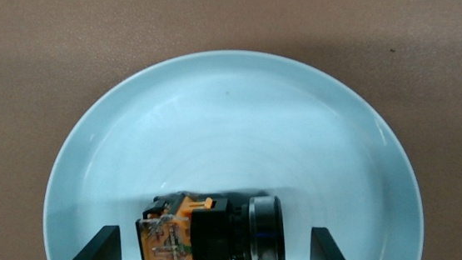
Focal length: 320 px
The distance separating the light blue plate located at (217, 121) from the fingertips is 0.06 metres.
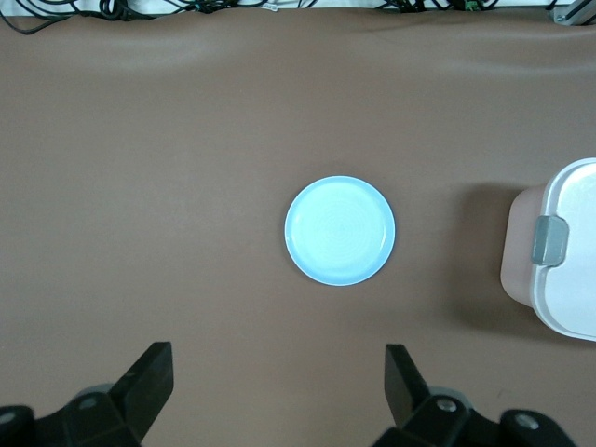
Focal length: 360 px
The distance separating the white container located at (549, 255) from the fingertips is 0.45 metres.
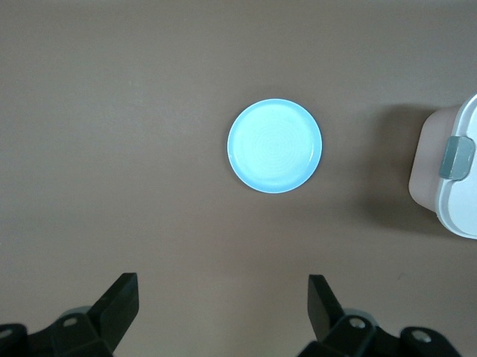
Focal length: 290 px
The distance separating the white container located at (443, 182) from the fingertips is 0.43 metres.
